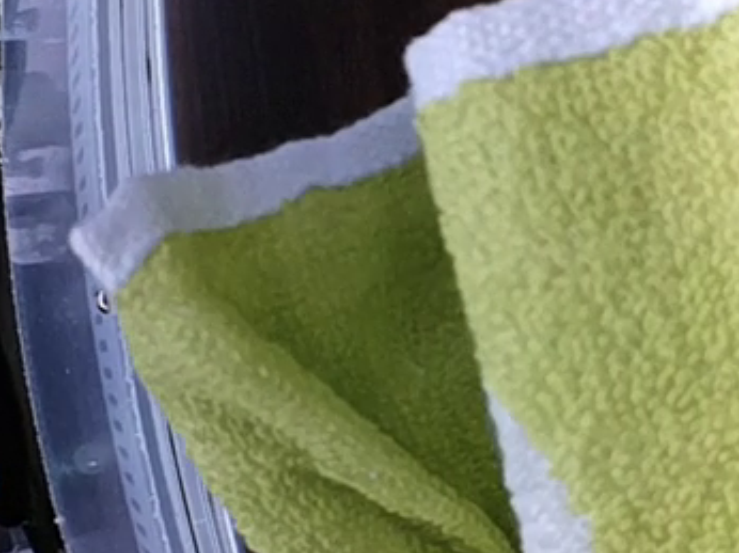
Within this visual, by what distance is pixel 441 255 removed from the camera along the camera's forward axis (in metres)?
0.090

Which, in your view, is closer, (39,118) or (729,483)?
(729,483)

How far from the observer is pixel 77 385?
1.192 feet

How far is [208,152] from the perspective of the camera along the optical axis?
0.560 feet

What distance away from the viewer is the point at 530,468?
0.191 ft

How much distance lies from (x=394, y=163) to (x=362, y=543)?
0.147ft

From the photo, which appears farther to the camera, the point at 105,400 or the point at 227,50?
the point at 105,400

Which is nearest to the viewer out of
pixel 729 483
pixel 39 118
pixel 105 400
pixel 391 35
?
pixel 729 483

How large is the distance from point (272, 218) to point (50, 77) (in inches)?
13.03

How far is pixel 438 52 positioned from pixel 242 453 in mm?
45

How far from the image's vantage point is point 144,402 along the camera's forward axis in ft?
0.808

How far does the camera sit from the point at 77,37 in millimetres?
284

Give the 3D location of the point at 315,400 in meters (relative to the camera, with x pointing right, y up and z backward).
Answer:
(-0.006, -0.013, -0.077)

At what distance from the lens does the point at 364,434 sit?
0.077 meters

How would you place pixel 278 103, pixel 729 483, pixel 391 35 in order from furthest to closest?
pixel 278 103
pixel 391 35
pixel 729 483

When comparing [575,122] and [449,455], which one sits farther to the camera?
[449,455]

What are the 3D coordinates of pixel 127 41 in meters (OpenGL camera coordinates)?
(-0.083, 0.078, -0.227)

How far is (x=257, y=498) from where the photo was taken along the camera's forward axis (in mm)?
74

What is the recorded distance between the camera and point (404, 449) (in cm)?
8.5

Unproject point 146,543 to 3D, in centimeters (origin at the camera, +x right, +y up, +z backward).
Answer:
(-9.8, -11.1, -28.5)

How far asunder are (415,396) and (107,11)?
0.220 meters

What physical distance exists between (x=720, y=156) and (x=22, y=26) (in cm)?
52.9
